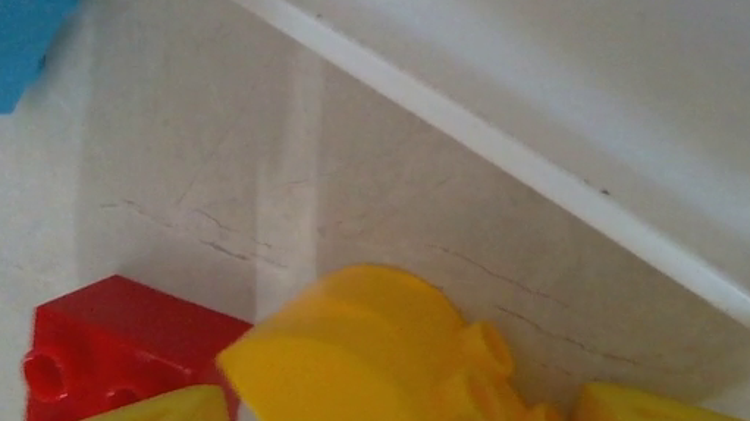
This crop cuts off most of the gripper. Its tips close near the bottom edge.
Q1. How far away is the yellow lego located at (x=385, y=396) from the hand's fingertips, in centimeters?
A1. about 2.5 cm

